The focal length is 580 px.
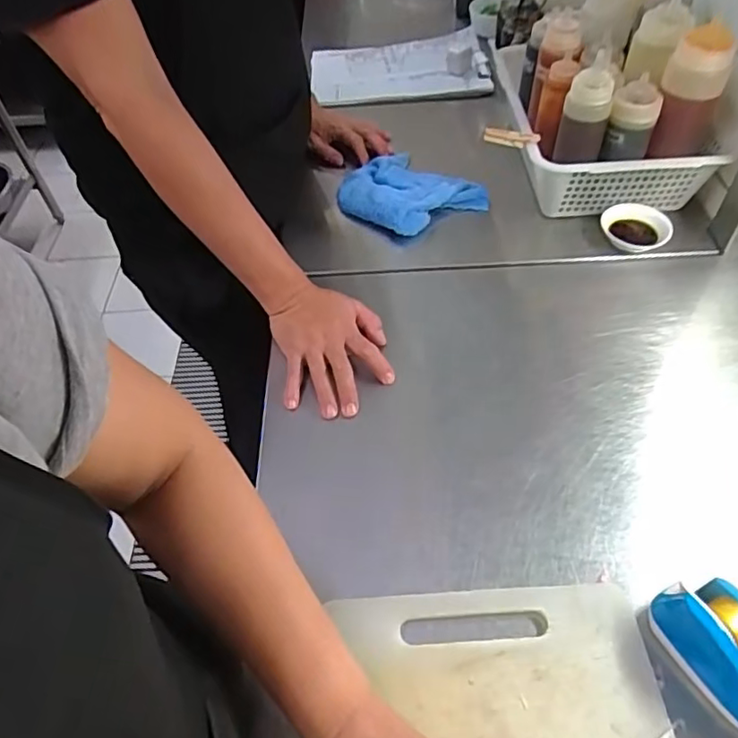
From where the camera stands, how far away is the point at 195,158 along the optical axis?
0.579m

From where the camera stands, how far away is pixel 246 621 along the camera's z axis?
0.389 metres

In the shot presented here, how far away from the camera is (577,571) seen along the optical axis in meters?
0.510

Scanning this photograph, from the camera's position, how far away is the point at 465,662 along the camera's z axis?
0.459 m

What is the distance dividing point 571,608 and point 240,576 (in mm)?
280

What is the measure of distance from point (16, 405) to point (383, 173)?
717 mm

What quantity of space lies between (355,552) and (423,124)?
0.899m

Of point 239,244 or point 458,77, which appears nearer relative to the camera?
point 239,244

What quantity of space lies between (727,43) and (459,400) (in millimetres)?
495

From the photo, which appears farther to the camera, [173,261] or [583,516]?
[173,261]

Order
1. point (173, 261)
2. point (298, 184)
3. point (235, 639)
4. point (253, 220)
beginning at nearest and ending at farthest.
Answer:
point (235, 639) < point (253, 220) < point (173, 261) < point (298, 184)

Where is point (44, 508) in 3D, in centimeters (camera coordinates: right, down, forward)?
(-12.3, 5.3, 22.1)

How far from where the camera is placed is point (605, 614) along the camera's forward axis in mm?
481

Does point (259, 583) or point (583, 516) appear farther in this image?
point (583, 516)

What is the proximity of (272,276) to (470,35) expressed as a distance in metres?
0.789

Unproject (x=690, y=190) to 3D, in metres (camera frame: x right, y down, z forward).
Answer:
(0.425, -0.236, 0.767)

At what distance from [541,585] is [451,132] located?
94.9 cm

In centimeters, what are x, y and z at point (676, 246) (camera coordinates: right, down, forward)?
(39.8, -15.8, 75.1)

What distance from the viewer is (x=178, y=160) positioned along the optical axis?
0.567 metres

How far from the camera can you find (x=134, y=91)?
0.517m

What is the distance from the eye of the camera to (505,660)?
46.0cm

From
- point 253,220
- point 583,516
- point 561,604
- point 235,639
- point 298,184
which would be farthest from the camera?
point 298,184

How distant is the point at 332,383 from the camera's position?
2.068 feet
